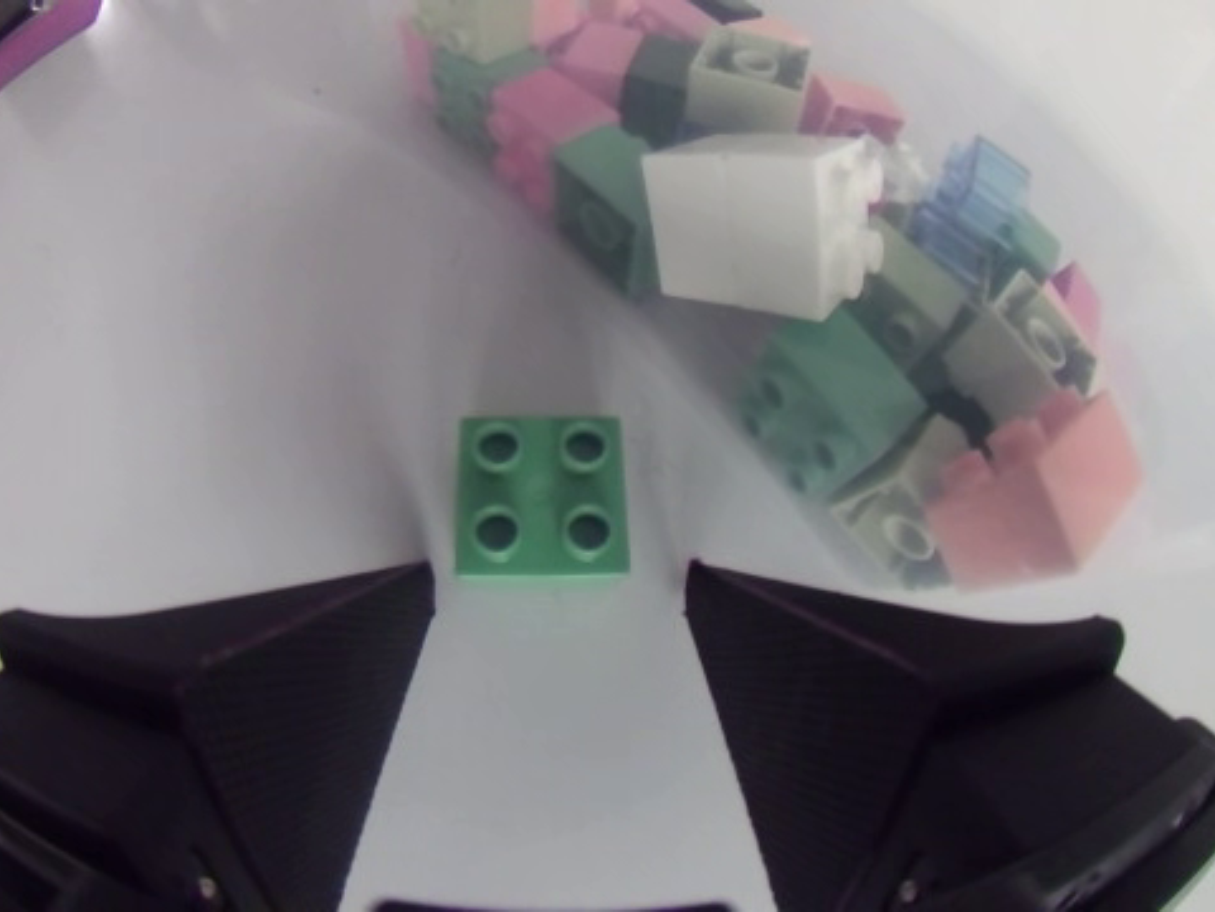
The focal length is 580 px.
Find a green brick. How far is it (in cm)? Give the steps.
Pixel: (542, 520)
Edges: (459, 499), (623, 499)
Apparent size = 623 − 459 = 164 px
Physical size ≈ 3.0 cm
Distance = focal length × physical size / apparent size = 580 × 3.0 / 164 = 10.6 cm
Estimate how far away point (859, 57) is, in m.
0.16
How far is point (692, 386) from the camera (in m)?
0.14
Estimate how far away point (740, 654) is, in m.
0.09
